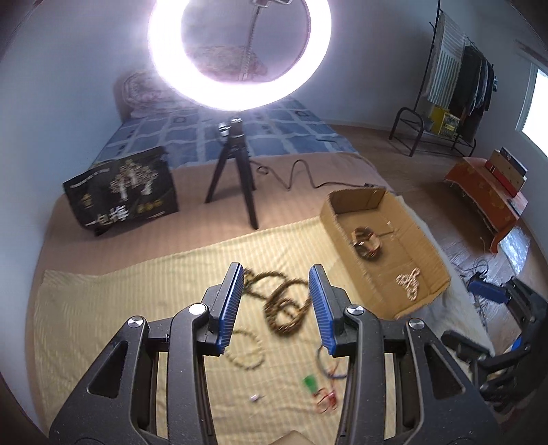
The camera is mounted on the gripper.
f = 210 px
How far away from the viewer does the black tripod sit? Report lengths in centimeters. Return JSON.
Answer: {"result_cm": 36}
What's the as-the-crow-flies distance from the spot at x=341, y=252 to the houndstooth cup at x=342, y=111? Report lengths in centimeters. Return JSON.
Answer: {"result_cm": null}
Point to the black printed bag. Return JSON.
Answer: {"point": [122, 191]}
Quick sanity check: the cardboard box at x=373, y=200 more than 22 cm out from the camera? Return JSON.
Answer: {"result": true}
